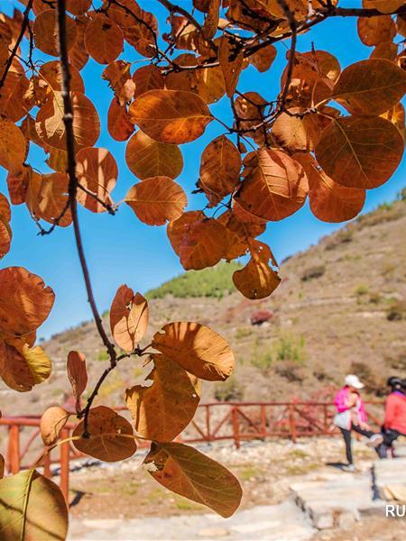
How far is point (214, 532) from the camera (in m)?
3.775
